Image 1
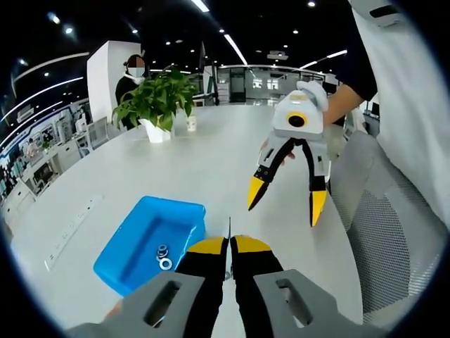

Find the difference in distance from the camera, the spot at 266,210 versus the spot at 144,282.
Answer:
4.9 inches
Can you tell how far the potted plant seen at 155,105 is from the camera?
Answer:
19.2 inches
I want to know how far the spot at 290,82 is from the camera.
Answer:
184.9 inches
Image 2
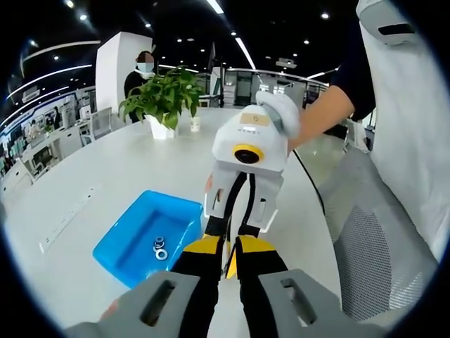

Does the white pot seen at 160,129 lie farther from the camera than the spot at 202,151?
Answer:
Yes
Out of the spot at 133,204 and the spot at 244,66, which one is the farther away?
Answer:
The spot at 244,66
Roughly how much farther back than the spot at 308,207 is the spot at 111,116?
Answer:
69.1 inches
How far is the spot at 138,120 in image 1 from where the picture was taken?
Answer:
22.6 inches
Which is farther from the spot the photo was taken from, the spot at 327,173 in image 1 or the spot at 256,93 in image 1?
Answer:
The spot at 256,93 in image 1
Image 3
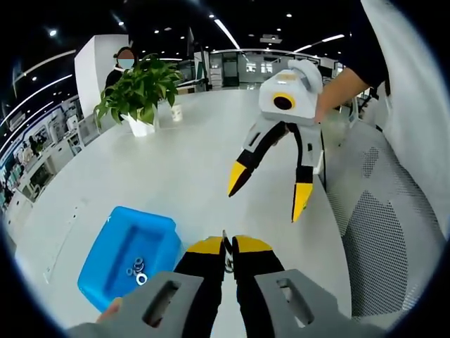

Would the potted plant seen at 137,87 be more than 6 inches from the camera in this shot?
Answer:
Yes
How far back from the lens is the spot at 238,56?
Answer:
175.1 inches
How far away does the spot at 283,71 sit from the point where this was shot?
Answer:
5.9 inches
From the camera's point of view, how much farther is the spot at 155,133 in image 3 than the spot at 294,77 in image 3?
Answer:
17.2 inches
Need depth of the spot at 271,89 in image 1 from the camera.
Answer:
197.8 inches
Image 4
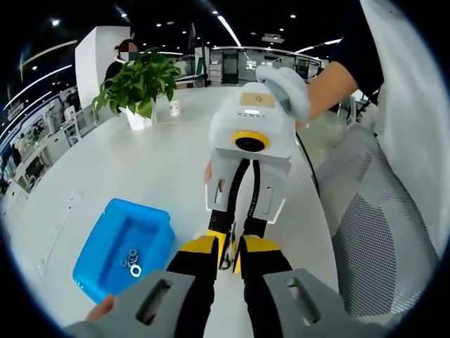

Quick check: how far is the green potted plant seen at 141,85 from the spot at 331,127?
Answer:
149.2 inches
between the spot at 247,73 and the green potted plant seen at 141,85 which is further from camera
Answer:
The spot at 247,73
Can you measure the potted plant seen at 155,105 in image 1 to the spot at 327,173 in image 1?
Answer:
22.9 inches
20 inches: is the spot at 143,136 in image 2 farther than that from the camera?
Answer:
Yes
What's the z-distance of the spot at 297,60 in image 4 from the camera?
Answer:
158.2 inches
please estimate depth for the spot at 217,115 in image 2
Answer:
48.9 inches
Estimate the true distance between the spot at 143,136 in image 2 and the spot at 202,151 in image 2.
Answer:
16.5 inches
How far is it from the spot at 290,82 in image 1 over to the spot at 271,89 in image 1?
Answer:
34.0 inches
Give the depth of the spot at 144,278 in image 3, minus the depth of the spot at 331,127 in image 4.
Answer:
-106.3 inches
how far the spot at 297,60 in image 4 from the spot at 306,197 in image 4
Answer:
241.2 inches
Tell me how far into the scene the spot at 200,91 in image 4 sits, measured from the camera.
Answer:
50.1 inches
